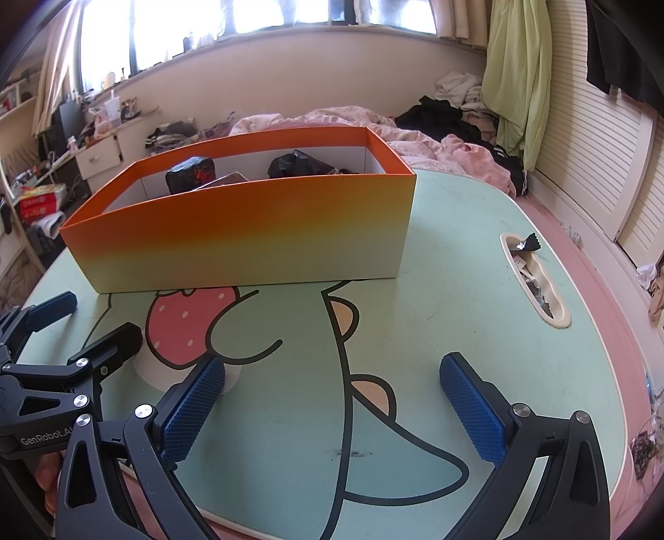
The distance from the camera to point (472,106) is 34.8 inches.
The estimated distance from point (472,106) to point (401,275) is 50.3 inches.
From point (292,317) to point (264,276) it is 1.3 inches.
